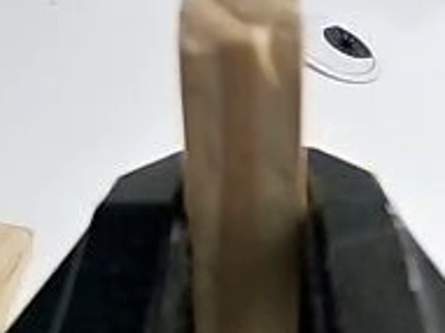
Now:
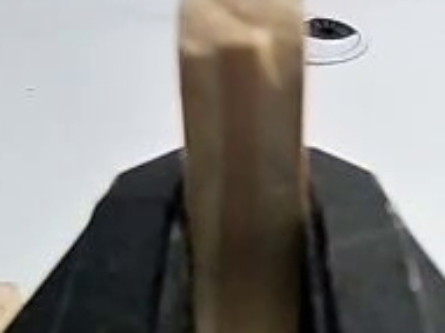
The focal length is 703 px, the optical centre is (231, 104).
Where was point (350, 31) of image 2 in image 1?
[366, 52]
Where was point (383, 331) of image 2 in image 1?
on the gripper
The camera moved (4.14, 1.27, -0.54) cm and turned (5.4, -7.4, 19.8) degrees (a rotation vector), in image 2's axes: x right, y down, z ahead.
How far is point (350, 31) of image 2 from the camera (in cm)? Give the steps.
Match in image 1: (366, 52)
Lens distortion: small
Without the rotation = (366, 52) rotated by (-5.4, 7.4, -19.8) degrees = (445, 57)
Shift in x = 445 − 350 = 95 px
Pixels from centre = 445 − 231 = 214 px
Depth = (focal length × move right − pixels from centre × move ahead) ÷ shift = (703 × 4.14 − 214 × (-0.54)) ÷ 95 = (2910.42 − (-115.56)) ÷ 95 = 3025.98 ÷ 95 = 31.9 cm
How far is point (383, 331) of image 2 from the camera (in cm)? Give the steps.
Match in image 1: it moves with the camera, so can't triangulate
Depth ≈ 6.1 cm
